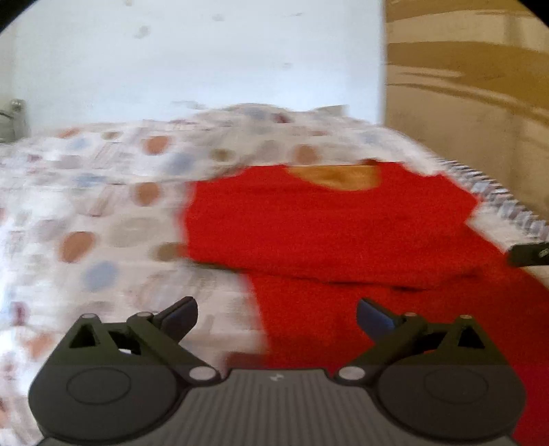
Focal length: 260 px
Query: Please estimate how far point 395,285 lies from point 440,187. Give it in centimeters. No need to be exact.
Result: 29 cm
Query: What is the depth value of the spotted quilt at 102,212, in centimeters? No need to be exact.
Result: I'd estimate 31 cm.
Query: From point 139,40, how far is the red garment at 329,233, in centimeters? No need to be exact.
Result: That's roughly 142 cm.
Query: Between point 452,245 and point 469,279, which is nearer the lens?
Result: I'd say point 469,279.
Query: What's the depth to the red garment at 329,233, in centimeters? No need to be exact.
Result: 27 cm from the camera.
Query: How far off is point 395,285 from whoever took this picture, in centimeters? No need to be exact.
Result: 21 cm.
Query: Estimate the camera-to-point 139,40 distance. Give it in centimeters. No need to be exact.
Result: Looks like 88 cm.
